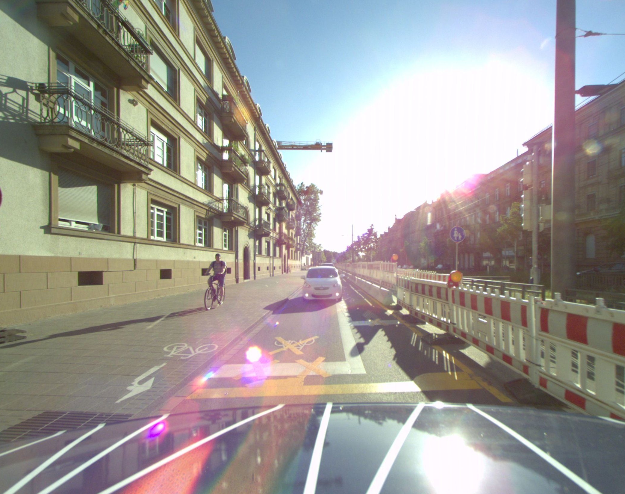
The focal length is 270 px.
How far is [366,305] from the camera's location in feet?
33.4

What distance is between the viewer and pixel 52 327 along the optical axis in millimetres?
6765

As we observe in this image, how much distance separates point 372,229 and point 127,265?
25.0 meters

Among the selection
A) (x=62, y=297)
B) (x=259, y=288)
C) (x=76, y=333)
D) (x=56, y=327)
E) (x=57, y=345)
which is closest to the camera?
(x=57, y=345)

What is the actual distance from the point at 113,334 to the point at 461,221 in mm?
65303

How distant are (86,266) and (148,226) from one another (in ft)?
10.3

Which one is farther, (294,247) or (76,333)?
(294,247)

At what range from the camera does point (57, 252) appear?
24.8 ft

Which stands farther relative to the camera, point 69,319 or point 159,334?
point 69,319

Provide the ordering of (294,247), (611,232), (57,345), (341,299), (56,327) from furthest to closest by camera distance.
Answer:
(294,247), (611,232), (341,299), (56,327), (57,345)

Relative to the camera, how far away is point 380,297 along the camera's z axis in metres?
10.7

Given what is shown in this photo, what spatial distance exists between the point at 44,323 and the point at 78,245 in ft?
7.29

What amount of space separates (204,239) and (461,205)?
5875 centimetres

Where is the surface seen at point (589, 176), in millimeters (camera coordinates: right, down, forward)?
(31189, -7882, 29205)

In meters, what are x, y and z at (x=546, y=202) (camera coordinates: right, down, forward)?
(5.89, -1.10, 6.57)

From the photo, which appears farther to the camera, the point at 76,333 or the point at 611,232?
the point at 611,232

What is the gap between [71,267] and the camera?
7909 mm

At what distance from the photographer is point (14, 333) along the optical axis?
623 cm

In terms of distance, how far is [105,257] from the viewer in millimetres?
9066

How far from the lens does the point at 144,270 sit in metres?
10.7

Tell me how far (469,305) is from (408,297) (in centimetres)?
327

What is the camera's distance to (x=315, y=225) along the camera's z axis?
68.9 meters

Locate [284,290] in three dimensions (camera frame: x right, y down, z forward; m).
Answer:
(-1.64, 2.65, 16.49)
